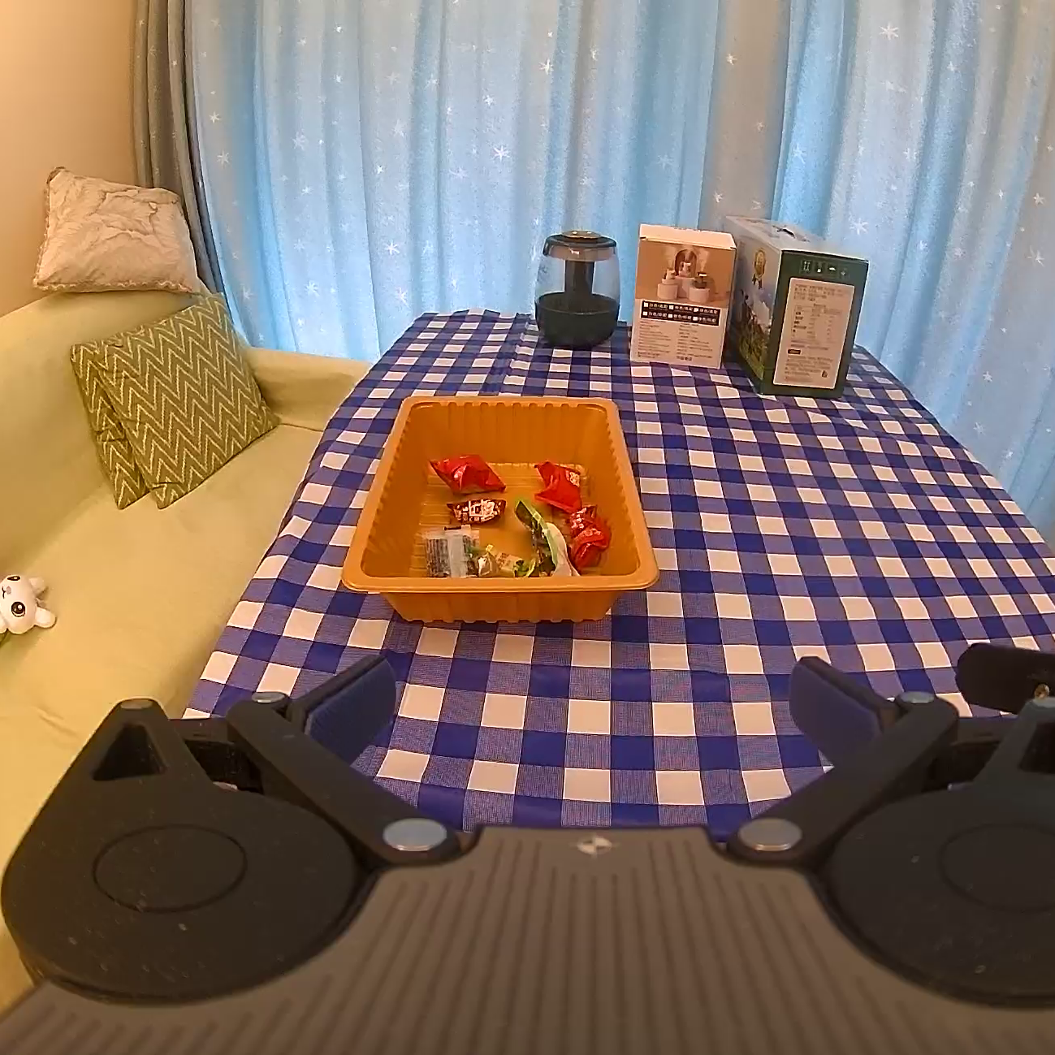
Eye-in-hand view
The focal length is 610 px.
> How wide does the orange tray at (382, 529) measure?
21.5 centimetres
> whats closer to the camera the orange tray at (382, 529) or the green box at (797, 309)
the orange tray
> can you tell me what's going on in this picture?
a two-jawed gripper faces a table with a checkered cloth, where a plastic bin of small wrapped snacks sits in front of a couple of boxes and a dark clear-topped container, with a sofa off to the left.
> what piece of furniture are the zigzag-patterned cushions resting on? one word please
sofa
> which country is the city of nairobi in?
kenya
